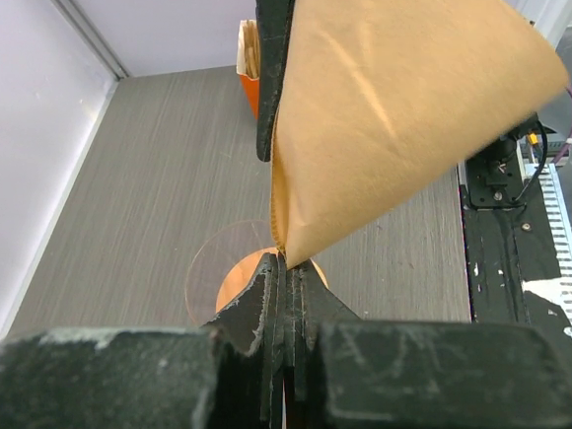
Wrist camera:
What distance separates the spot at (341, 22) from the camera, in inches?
4.4
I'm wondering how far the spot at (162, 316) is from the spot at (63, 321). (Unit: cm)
17.5
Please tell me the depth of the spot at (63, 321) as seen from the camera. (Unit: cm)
61.8
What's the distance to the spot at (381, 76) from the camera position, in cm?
10.8
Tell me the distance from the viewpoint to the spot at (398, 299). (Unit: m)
0.502
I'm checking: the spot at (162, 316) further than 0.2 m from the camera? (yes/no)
Yes
